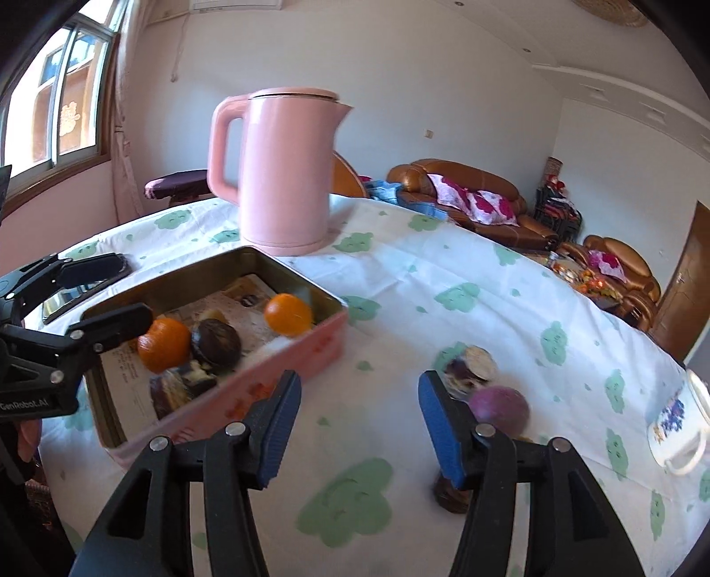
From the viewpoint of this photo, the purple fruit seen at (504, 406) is 151 mm away.
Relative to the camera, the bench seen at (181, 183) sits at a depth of 1419 mm.
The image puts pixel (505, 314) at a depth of 311 mm.
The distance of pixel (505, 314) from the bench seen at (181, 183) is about 1953 mm.
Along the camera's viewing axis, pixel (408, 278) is 356 mm out.
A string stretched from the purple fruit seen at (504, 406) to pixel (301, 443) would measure 134 mm.
